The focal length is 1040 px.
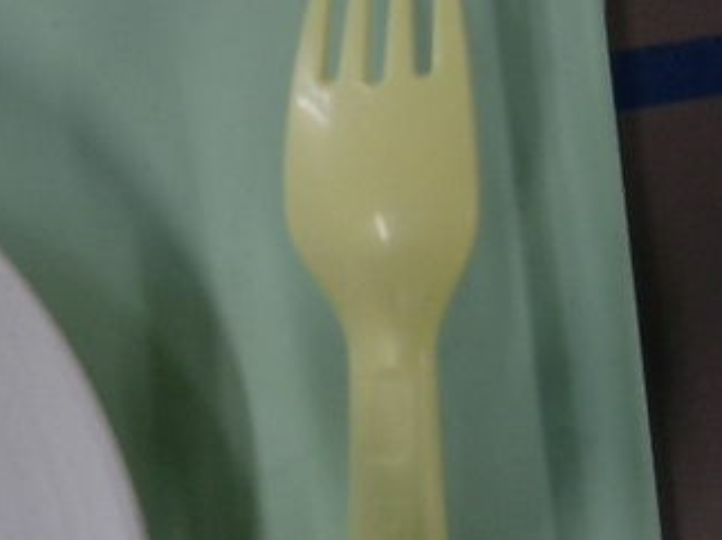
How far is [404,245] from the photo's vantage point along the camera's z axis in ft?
0.49

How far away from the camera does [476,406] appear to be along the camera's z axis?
0.18m

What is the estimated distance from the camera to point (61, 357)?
0.17 m

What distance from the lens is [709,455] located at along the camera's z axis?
181mm

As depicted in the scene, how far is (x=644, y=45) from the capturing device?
0.18m

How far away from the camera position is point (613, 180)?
0.17m

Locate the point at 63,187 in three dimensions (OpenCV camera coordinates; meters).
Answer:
(-0.050, -0.014, 0.172)

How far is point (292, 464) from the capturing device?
177 millimetres

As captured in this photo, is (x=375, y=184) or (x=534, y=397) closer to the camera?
(x=375, y=184)

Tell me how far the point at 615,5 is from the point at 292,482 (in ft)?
0.32

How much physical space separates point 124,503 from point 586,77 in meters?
0.10

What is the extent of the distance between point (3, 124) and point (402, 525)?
0.304ft

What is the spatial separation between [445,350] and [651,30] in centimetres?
6.3

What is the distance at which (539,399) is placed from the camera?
177 millimetres

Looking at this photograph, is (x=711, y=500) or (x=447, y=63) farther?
(x=711, y=500)

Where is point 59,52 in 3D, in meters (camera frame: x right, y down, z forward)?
(-0.050, -0.036, 0.171)

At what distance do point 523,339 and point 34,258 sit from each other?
83 millimetres

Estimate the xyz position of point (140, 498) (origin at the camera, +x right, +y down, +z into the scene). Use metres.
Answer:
(-0.038, 0.039, 0.176)

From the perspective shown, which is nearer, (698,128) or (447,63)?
(447,63)

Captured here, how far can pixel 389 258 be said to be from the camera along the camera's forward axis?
15.0cm

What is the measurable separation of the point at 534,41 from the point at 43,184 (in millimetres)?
84
